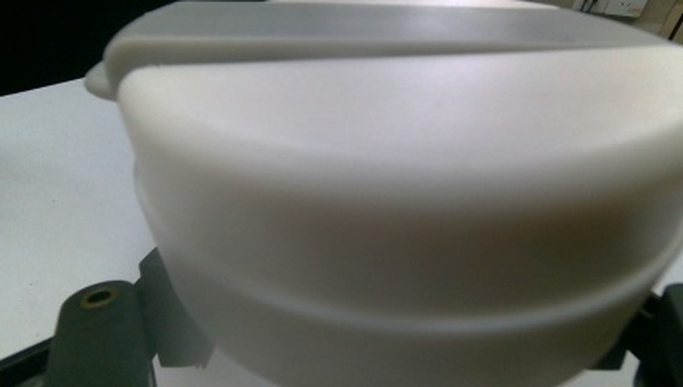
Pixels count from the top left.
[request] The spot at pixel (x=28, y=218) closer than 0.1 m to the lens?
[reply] No
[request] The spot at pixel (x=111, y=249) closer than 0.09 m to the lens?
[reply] No
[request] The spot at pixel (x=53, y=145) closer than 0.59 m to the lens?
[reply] Yes
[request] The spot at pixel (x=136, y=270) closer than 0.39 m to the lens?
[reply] Yes
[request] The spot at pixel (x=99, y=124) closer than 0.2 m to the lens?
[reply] No
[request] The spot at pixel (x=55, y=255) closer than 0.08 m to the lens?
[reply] No
